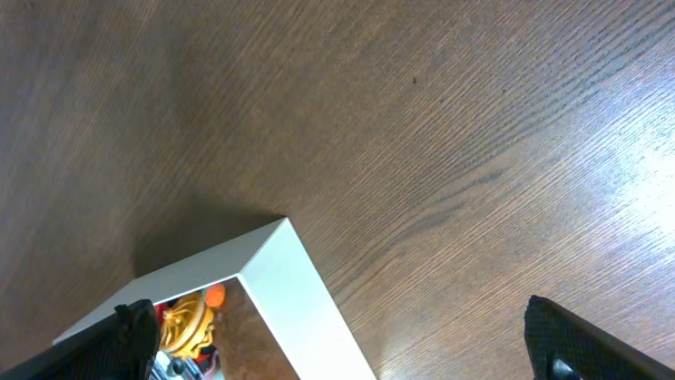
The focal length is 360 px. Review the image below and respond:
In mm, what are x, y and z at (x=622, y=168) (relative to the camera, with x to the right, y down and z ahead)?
(193, -14, 246)

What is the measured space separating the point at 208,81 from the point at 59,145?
17.2cm

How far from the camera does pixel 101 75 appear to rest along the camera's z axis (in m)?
0.301

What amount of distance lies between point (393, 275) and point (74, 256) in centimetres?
33.2

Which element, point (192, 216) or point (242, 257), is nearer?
point (242, 257)

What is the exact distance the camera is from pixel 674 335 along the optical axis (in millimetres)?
276

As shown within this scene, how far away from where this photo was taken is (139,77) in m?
0.295

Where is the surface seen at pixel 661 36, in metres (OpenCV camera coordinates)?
(0.196, -0.093, 0.219)

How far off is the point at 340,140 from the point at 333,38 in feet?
0.242

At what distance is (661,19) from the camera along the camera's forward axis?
0.216m

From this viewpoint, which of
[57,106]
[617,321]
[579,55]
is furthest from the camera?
[57,106]

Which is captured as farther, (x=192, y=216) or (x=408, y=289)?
(x=192, y=216)

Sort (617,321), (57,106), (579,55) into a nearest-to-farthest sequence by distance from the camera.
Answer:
(579,55) < (617,321) < (57,106)

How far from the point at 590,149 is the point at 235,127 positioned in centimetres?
26.0

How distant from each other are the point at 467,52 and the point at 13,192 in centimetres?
44.7

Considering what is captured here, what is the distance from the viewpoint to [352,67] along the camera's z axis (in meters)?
0.260

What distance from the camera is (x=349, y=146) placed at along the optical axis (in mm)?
278

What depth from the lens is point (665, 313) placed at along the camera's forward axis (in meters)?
0.272

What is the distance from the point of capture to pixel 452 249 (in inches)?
11.35

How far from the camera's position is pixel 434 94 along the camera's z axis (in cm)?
25.4

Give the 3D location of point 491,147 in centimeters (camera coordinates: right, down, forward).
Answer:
(11.0, -3.0, 25.8)

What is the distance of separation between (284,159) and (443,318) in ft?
0.622

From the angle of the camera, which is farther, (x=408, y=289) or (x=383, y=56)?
(x=408, y=289)
